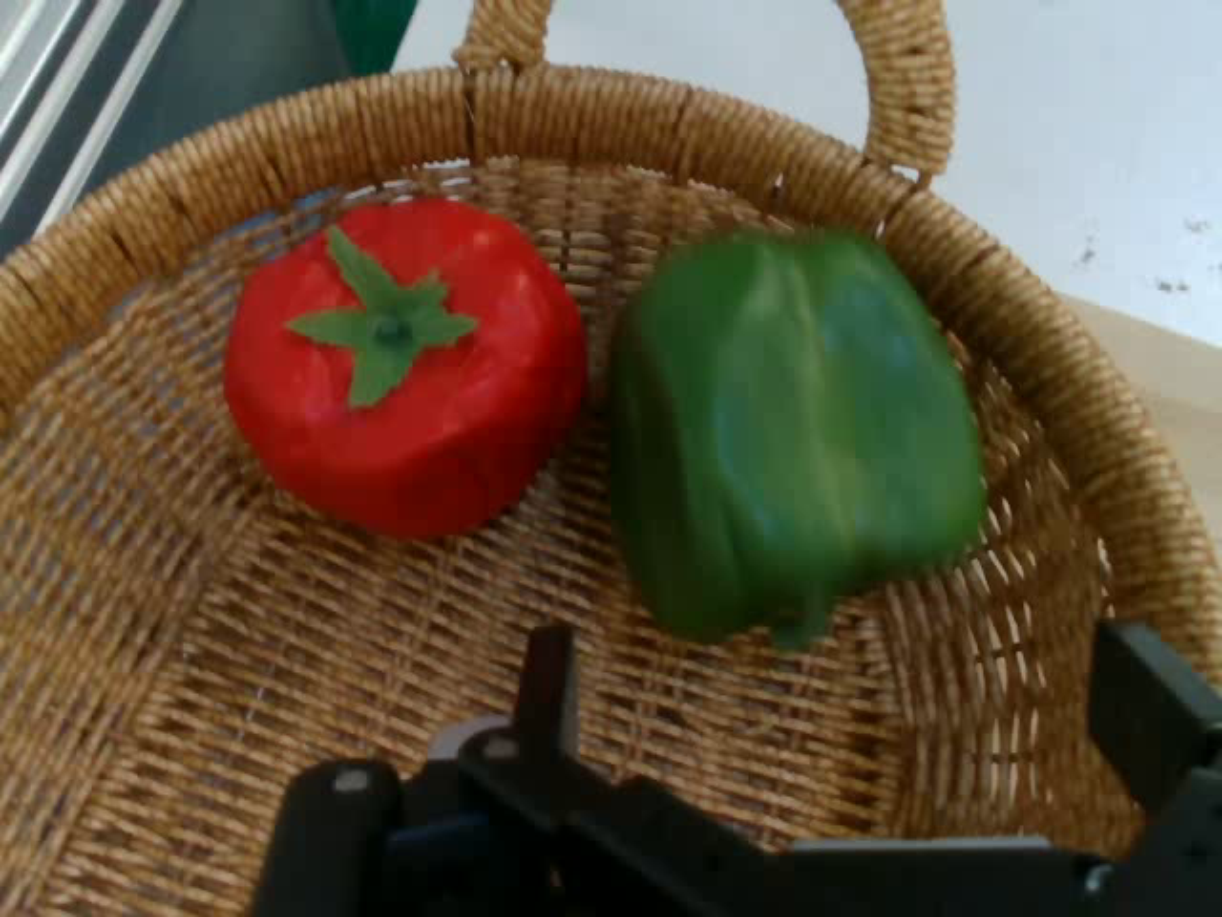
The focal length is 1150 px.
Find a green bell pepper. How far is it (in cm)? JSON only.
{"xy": [795, 428], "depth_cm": 21.4}
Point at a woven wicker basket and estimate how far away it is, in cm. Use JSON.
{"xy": [174, 631], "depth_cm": 27.8}
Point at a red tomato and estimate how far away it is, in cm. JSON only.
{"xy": [407, 365], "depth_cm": 23.5}
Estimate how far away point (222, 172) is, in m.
0.26
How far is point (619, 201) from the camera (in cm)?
28.0
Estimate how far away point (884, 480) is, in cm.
21.2
